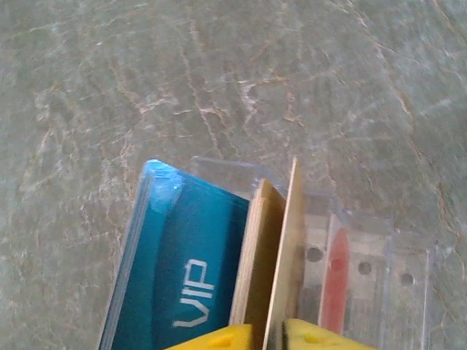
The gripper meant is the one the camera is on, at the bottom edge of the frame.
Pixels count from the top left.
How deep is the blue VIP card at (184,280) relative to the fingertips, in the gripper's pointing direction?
1.9 cm
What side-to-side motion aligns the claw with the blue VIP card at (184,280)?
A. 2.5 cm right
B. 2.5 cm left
B.
